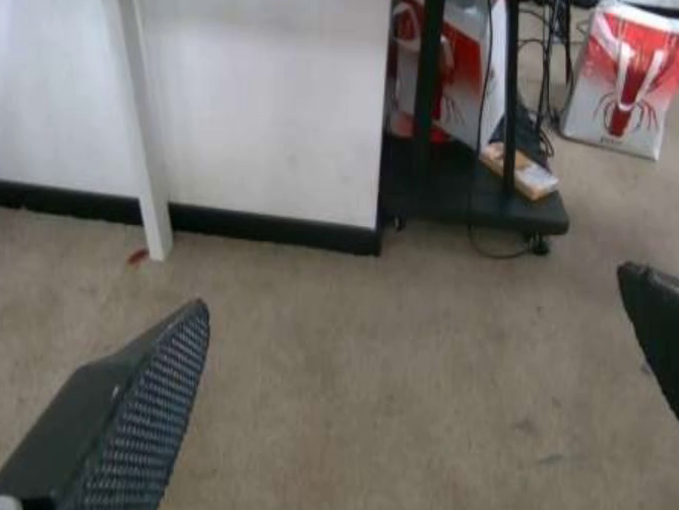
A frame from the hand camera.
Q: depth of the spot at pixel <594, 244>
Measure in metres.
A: About 1.107 metres.
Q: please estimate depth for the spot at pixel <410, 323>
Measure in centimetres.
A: About 90.5 centimetres.
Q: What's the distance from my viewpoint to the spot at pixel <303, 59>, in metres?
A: About 0.877 metres.
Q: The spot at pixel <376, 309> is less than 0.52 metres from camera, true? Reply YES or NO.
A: NO.
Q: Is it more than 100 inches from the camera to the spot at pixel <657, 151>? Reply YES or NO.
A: NO.
